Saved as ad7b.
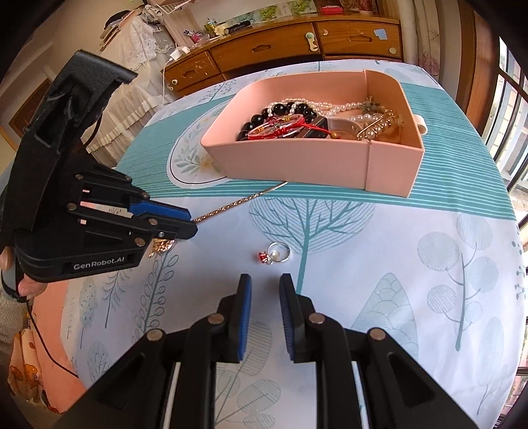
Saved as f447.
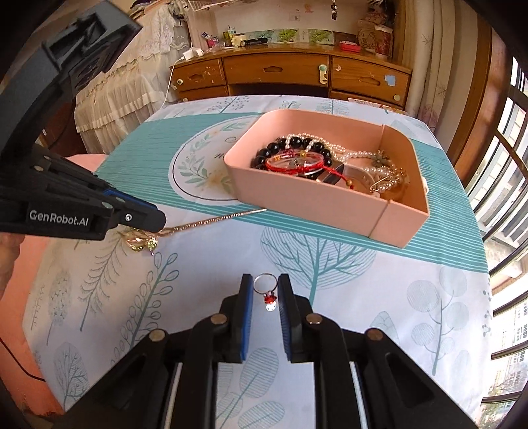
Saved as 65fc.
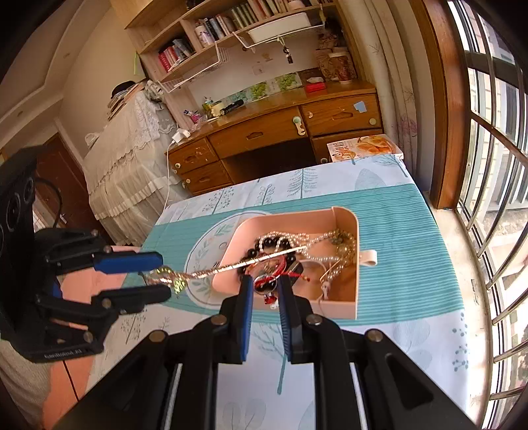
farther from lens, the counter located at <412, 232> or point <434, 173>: point <434, 173>
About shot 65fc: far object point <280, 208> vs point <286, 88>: point <286, 88>
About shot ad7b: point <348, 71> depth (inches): 6.0
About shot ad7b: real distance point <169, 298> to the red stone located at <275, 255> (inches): 4.0
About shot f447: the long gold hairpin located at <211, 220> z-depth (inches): 7.6
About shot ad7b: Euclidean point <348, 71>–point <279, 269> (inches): 8.3
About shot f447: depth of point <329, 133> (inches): 8.8
